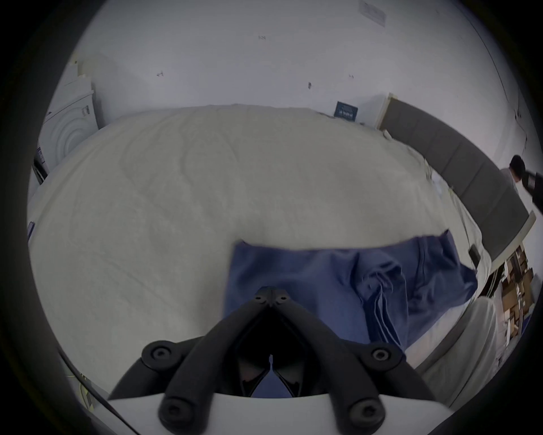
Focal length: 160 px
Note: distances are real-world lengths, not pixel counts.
The point at 257,208 and the point at 303,319 are 0.18 m apart.
The camera is separated from the point at 288,96 by 0.84 m.
The distance from the point at 386,189 to the point at 308,165 is 0.21 m.
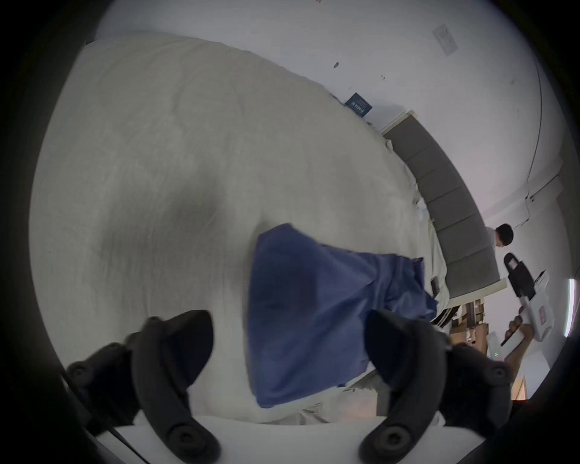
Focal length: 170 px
The point at 392,123 and the point at 351,227 are 1.21 m apart.
The camera is separated from the point at 347,225 by 0.28 m.
The distance from the point at 232,378 to the point at 331,215 is 0.25 m.
